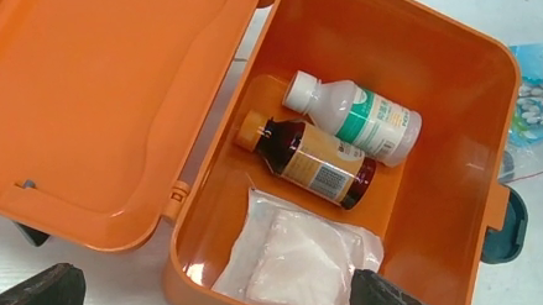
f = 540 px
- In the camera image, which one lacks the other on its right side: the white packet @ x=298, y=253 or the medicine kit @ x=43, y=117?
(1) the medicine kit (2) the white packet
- 2
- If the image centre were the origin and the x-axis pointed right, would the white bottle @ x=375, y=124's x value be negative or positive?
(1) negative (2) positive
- 2
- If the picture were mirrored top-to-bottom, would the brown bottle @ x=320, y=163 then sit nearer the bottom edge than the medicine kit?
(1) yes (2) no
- 2
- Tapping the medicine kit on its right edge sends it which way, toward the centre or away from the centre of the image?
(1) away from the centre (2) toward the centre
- 1
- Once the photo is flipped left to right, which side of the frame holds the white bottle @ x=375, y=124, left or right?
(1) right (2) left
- 2
